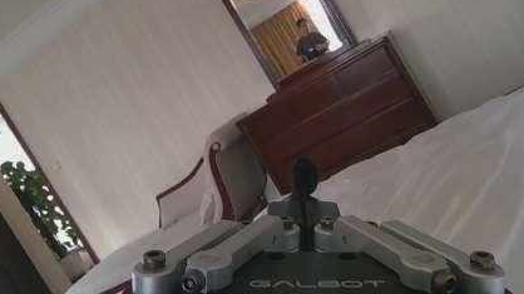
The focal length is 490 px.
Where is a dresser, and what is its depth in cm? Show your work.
Location: (352, 105)
Edge pixels: (261, 156), (408, 74)
Size in the image = √((408 − 261)² + (156 − 74)²) = 168 px
Physical size ≈ 112.0 cm
Distance = focal length × physical size / size in the image = 490 × 112.0 / 168 = 326.7 cm
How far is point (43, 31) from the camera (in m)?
4.15
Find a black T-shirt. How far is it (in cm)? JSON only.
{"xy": [314, 44], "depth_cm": 359.0}
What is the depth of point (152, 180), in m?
4.20
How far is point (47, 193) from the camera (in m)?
4.93
